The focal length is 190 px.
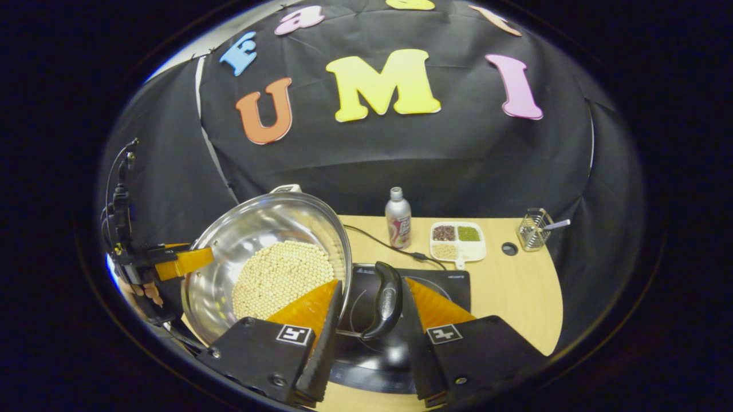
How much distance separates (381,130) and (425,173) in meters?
0.230

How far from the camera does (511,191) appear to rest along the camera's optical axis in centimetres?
55.0

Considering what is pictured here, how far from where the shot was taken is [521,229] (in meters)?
0.404

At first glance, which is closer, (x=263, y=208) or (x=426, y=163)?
(x=263, y=208)

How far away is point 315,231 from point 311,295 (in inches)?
4.92

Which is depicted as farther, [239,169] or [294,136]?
[239,169]

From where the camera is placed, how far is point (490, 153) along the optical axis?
499 mm

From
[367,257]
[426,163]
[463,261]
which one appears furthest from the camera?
[426,163]

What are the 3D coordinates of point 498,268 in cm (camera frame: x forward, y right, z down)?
(36.4, 33.5, 17.1)

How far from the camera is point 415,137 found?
55.9 centimetres

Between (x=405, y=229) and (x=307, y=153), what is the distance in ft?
1.646

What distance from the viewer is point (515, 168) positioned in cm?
49.4

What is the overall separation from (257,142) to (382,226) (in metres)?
0.657

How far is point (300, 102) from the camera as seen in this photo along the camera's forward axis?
1.783 feet

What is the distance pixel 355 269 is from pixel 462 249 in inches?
11.36

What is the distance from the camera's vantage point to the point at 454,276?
0.342m

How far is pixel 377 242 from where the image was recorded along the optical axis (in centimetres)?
54.2

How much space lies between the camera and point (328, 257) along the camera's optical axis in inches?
8.51

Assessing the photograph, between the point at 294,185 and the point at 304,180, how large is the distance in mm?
113

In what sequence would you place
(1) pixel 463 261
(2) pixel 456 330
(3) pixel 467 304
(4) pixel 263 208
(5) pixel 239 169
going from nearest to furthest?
1. (2) pixel 456 330
2. (4) pixel 263 208
3. (3) pixel 467 304
4. (1) pixel 463 261
5. (5) pixel 239 169

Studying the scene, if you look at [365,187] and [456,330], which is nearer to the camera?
[456,330]

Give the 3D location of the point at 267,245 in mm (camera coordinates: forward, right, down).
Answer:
(250, -155, 62)

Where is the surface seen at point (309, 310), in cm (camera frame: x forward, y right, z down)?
(9.4, -3.6, 7.1)
